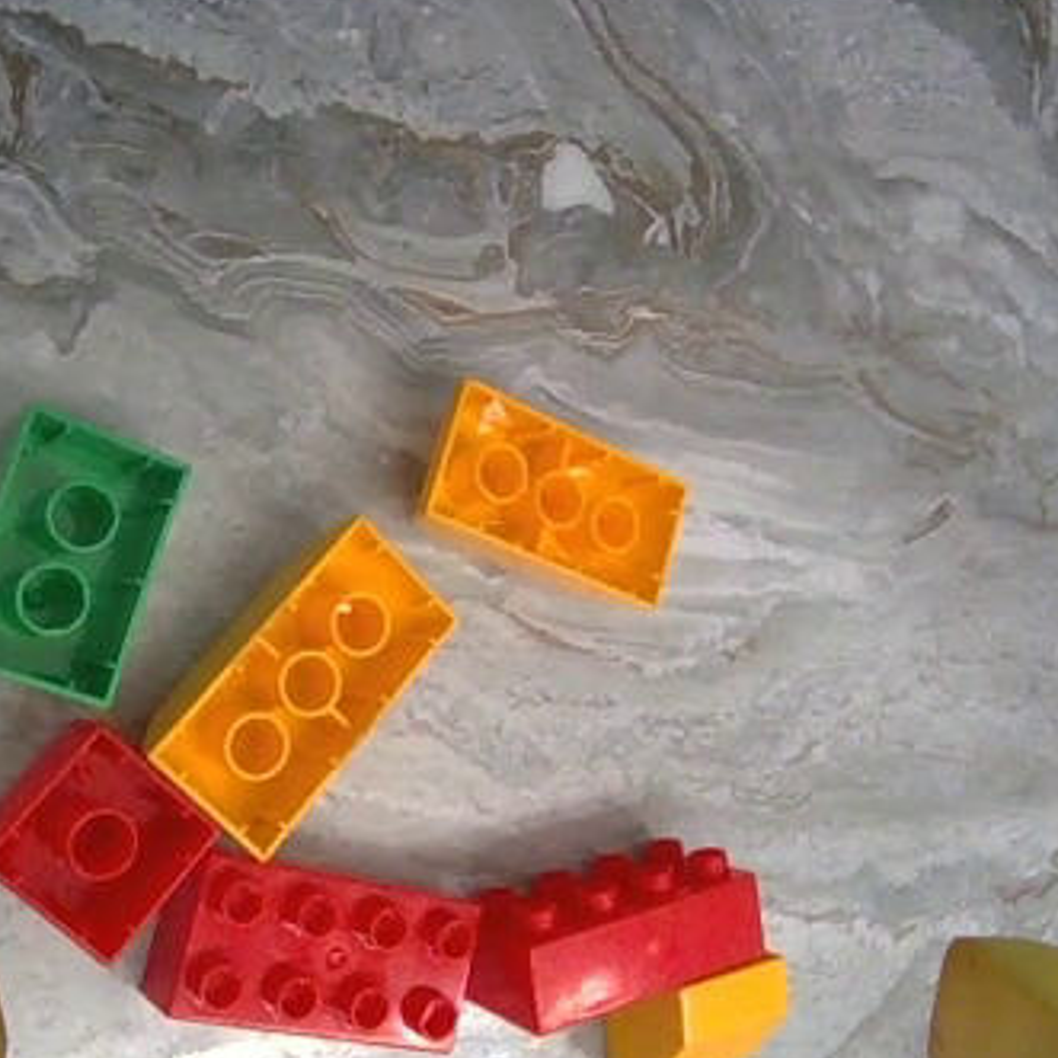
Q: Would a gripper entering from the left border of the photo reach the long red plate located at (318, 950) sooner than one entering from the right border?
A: yes
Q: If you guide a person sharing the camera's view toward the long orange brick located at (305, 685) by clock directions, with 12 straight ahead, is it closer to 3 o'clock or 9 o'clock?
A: 9 o'clock
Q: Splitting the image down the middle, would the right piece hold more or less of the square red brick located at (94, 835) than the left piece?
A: less
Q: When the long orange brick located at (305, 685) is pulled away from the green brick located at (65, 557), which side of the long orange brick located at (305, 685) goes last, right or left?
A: left
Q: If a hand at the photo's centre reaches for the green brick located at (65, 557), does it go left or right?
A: left
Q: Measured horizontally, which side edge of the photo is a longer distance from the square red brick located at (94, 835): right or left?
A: right
